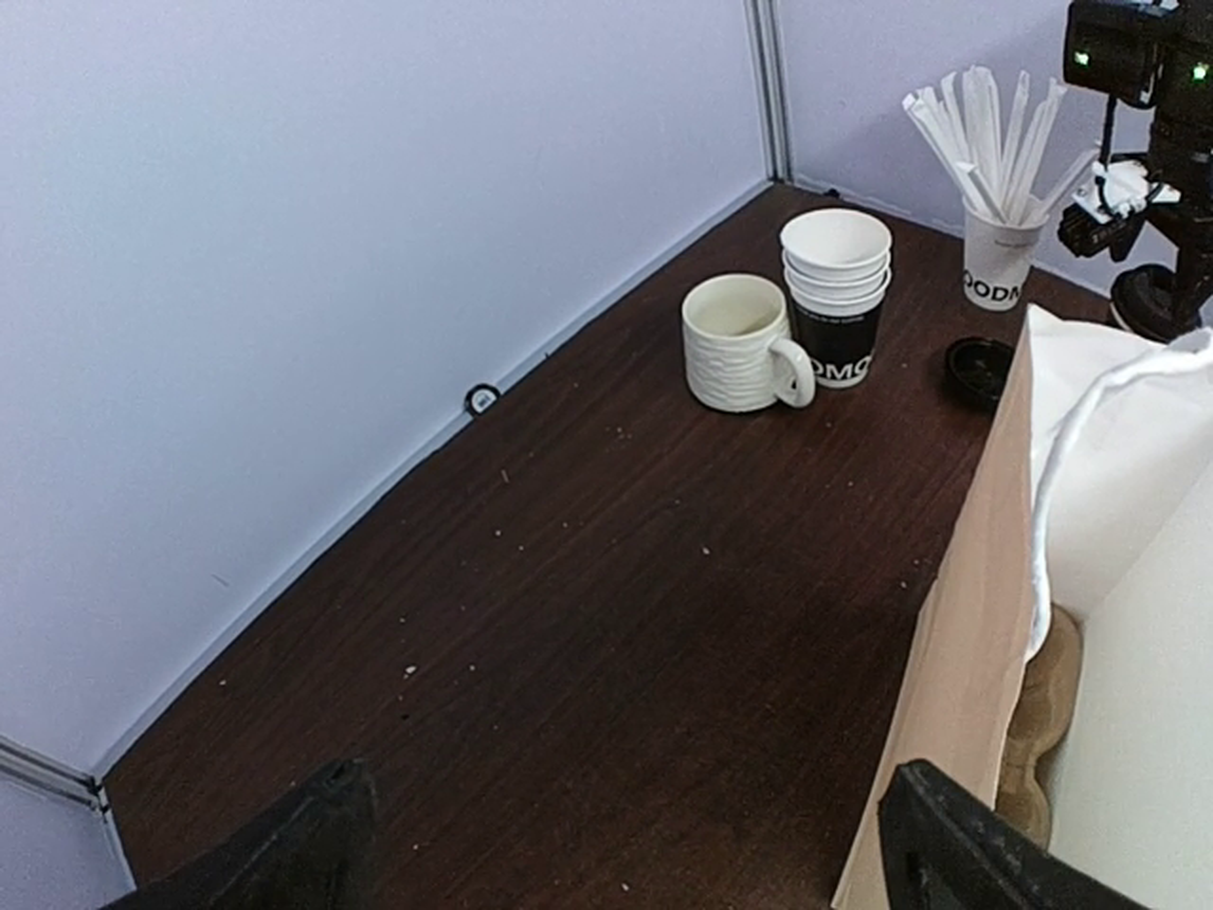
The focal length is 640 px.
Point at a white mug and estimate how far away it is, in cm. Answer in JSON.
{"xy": [747, 364], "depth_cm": 51.5}
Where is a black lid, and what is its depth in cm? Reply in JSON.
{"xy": [978, 361], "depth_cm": 52.5}
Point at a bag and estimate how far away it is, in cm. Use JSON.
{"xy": [1147, 535], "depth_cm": 25.5}
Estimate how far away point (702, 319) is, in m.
0.55
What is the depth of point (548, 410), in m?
0.62
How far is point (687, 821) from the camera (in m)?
0.36
